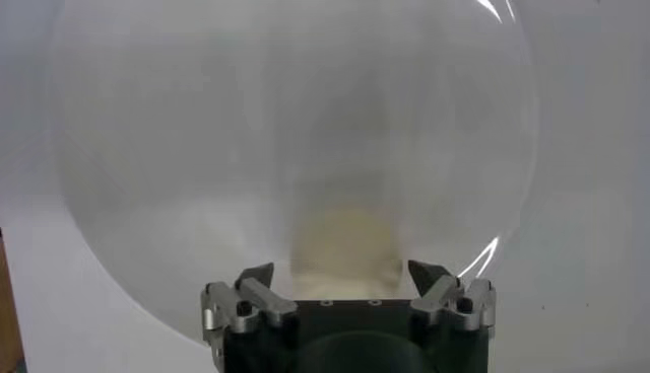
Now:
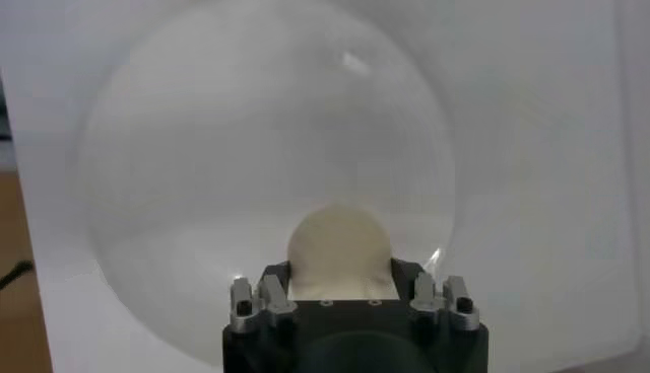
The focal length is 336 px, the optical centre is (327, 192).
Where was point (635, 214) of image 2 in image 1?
out of view
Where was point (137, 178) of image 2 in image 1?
[125, 103]
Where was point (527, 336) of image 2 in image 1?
[592, 335]
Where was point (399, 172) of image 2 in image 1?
[465, 122]
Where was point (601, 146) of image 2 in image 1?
out of view
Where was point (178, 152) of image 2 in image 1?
[180, 72]
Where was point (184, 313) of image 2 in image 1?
[181, 281]
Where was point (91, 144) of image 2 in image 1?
[62, 48]
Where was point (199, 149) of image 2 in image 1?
[208, 70]
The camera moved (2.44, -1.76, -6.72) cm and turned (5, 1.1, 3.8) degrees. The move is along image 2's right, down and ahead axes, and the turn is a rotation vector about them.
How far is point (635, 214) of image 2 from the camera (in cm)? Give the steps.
In image 1: out of view, so can't triangulate
Depth ≈ 36.5 cm
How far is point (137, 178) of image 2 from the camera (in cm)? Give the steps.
In image 1: (125, 103)
Lens distortion: small
Corrected for the turn = (125, 103) rotated by (-5, -1.1, -3.8) degrees = (115, 146)
Parallax in y = 146 − 178 = -32 px
Pixels from centre = 146 − 192 = -46 px
Depth = (focal length × move down − pixels from centre × move ahead) / parallax = (336 × (-1.76) − (-46) × (-6.72)) / (-32) = (-591.36 − 309.12) / (-32) = -900.48 / (-32) = 28.1 cm
